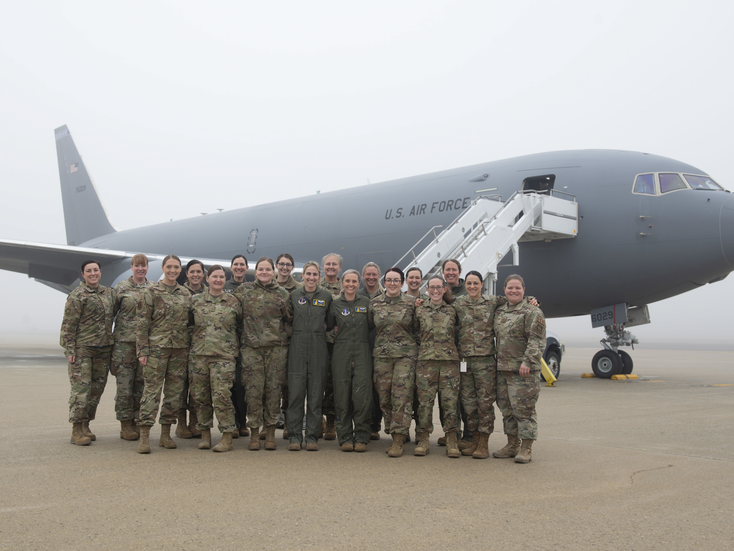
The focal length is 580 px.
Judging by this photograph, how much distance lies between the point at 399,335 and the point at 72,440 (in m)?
2.90

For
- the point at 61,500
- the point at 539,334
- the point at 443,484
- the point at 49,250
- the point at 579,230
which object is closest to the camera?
the point at 61,500

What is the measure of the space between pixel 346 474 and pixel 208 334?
5.76 feet

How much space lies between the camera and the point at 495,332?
4.92 m

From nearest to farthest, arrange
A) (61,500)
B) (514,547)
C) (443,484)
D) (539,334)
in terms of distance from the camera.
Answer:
(514,547) → (61,500) → (443,484) → (539,334)

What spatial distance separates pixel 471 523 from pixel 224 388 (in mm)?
2561

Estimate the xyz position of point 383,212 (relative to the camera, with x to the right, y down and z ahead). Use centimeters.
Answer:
(35, -134, 1232)

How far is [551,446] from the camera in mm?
5043

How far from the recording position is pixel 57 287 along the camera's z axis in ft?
65.4

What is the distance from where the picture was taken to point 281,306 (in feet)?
16.6

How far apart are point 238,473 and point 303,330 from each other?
4.69 feet

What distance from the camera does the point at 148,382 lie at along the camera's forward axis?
15.9ft

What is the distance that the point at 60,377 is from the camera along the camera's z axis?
10385 mm

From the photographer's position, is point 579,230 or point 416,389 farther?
point 579,230

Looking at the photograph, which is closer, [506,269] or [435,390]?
[435,390]

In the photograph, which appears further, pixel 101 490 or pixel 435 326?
pixel 435 326

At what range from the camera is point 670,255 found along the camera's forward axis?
386 inches

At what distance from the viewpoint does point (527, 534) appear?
9.27ft

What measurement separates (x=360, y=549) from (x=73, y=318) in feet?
11.9

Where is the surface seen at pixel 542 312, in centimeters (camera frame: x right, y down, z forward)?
(139, 30, 465)

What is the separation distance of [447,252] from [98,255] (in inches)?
350

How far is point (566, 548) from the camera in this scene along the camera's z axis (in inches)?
104

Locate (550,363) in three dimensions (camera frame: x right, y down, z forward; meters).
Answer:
(3.43, 1.65, 10.93)
